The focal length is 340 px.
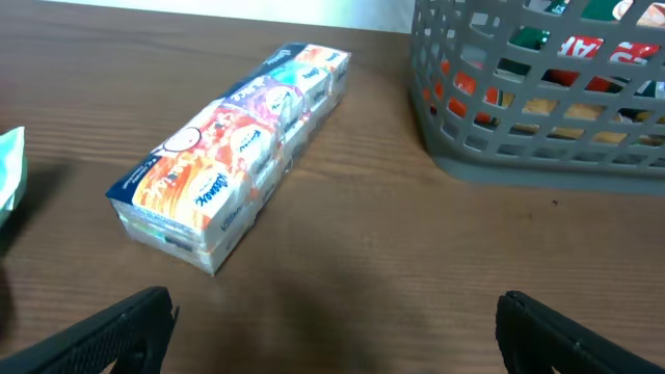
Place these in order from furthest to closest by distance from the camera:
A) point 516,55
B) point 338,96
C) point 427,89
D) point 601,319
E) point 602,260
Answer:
point 338,96, point 427,89, point 602,260, point 601,319, point 516,55

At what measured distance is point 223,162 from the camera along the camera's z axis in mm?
235

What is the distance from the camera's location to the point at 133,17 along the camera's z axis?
1.636 feet

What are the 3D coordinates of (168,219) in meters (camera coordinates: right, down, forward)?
(-0.102, 0.019, 0.206)

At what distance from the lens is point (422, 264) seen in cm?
25.9

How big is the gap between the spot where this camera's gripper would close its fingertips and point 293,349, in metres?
0.133

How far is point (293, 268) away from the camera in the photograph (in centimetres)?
24.6

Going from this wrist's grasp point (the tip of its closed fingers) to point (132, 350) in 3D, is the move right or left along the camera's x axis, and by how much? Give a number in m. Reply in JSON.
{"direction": "left", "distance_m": 0.049}

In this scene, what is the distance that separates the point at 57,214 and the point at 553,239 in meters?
0.403

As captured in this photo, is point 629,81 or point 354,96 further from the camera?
point 354,96

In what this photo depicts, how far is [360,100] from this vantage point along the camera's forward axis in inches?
16.07

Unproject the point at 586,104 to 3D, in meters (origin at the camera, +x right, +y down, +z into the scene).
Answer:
(0.187, -0.063, 0.250)

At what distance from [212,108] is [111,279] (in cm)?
14.3

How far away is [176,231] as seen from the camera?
21.2 centimetres

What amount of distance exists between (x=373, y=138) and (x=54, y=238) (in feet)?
0.934

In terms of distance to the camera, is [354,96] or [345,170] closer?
[345,170]

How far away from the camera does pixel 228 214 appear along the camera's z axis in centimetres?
22.7

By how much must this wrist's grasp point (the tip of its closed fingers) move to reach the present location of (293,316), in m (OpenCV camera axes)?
(-0.027, 0.050, 0.126)

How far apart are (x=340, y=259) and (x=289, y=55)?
0.714ft

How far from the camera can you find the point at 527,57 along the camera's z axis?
21.7 centimetres

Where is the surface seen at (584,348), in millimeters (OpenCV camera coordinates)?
(46, 30, 62)

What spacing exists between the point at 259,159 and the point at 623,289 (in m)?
0.300

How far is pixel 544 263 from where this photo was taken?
10.69 inches

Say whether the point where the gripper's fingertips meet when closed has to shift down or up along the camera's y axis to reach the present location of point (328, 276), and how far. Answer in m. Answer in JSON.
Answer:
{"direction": "down", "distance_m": 0.030}

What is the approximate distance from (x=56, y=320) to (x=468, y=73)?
31.1 cm

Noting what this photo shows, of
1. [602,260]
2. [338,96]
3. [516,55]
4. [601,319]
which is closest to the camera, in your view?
[516,55]

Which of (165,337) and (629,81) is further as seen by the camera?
(629,81)
